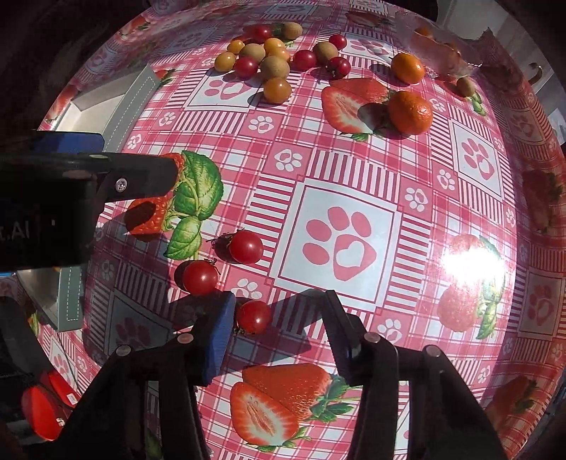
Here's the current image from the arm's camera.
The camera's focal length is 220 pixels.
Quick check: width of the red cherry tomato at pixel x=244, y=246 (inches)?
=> Somewhere near 0.8 inches.
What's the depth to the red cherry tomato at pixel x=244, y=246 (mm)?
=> 124 millimetres, roughly.
